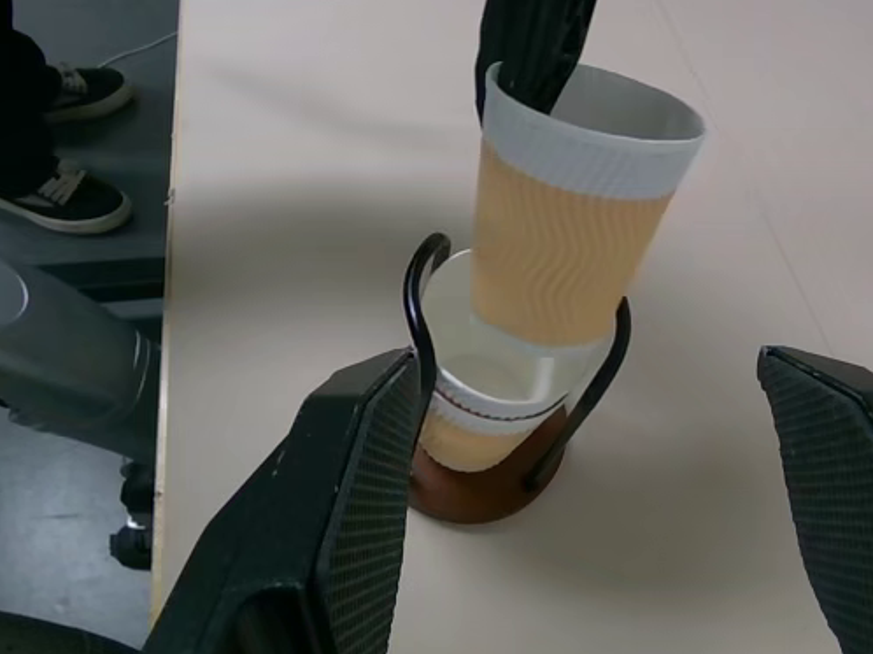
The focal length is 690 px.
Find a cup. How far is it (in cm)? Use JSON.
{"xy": [579, 181], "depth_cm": 19.8}
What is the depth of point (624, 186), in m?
0.199
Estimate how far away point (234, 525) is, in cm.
6.4
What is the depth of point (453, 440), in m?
0.289
